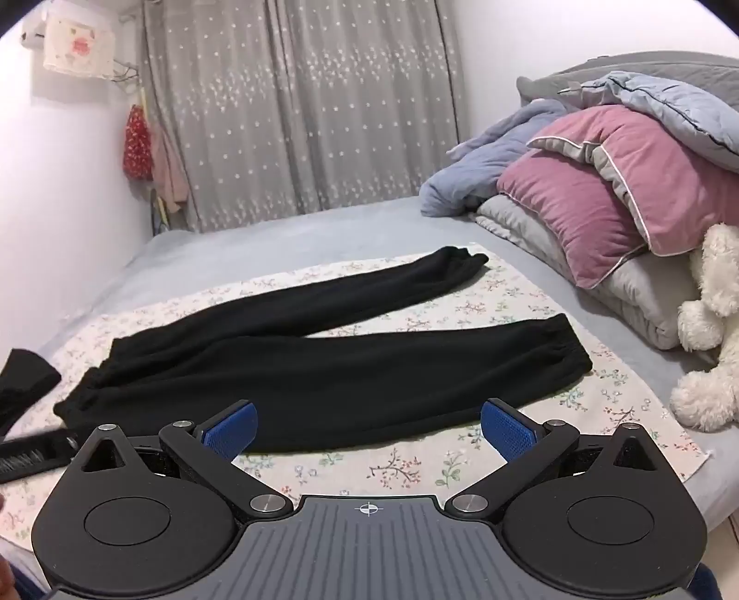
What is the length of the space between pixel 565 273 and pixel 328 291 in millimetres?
482

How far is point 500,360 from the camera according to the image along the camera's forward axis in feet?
1.389

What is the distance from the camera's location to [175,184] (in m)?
2.118

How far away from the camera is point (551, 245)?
637mm

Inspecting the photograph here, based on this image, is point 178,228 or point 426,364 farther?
point 178,228

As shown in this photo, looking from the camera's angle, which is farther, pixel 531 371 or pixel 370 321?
pixel 370 321

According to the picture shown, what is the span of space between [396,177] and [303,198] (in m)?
0.681

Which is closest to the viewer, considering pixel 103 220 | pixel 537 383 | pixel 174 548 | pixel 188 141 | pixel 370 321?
pixel 174 548

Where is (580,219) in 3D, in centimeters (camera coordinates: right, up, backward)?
(35.2, 17.6, -49.0)

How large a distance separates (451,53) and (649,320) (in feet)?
8.072

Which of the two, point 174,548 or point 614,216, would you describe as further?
point 614,216

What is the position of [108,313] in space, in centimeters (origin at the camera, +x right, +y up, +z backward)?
(-78.3, 3.1, -82.3)

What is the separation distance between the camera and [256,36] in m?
1.726

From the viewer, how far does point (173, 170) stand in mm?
2076

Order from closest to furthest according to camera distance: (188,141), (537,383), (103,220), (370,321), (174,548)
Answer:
1. (174,548)
2. (537,383)
3. (370,321)
4. (103,220)
5. (188,141)

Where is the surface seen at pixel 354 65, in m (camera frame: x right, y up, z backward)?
(-0.115, 1.795, -1.934)

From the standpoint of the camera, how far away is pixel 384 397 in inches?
16.05

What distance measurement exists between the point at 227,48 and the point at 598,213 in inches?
102.67

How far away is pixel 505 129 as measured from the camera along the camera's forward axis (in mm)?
1190

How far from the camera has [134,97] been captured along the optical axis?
1799 mm

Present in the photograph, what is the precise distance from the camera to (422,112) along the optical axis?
6.947ft

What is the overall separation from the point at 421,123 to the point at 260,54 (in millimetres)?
1274

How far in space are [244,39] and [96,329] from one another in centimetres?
227.4
